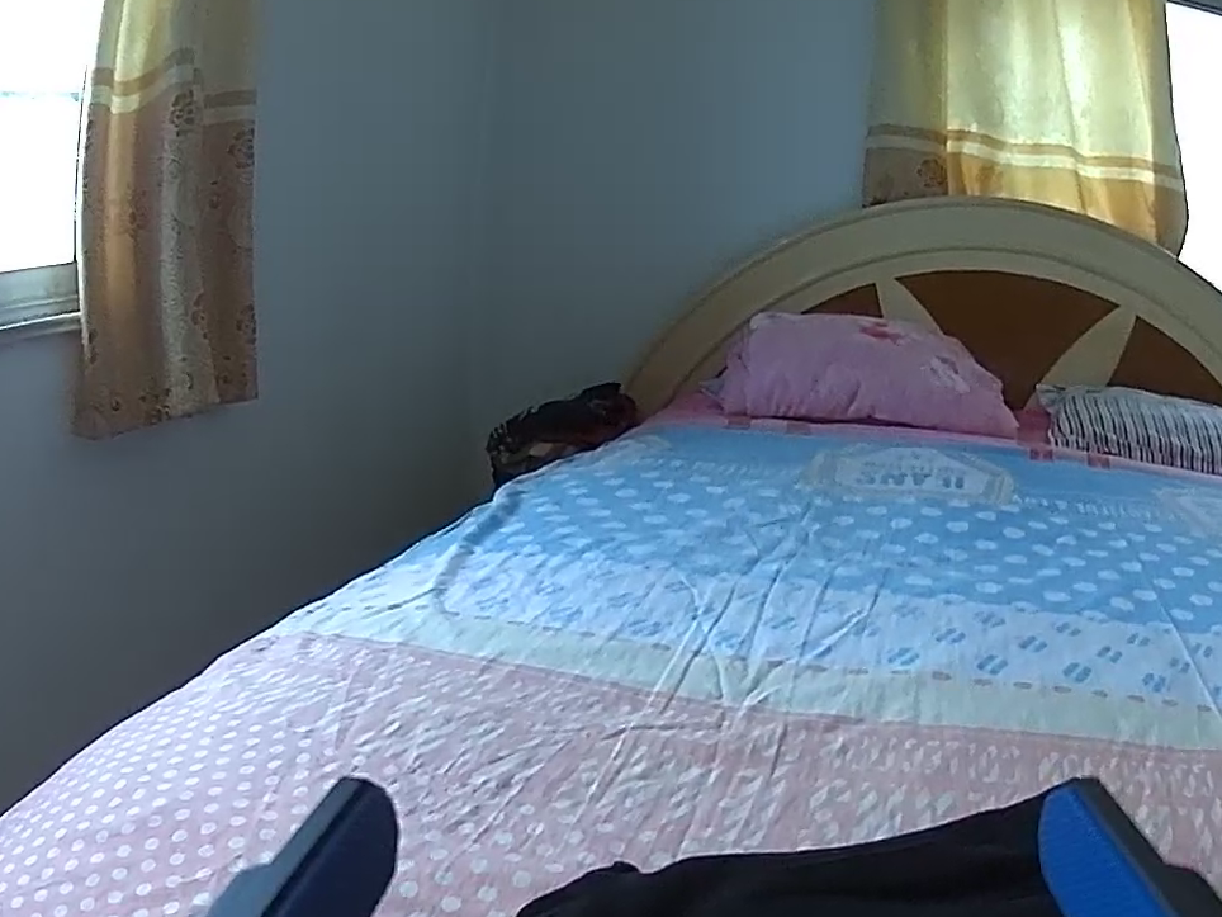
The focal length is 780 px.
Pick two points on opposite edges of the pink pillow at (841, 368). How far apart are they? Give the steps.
Actual span ≈ 56.9 cm
Endpoints: (728, 360), (996, 381)
Apparent span = √((996 − 728)² + (381 − 360)²) = 269 px
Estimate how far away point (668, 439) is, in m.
1.380
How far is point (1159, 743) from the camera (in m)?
0.485
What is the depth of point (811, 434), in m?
1.429
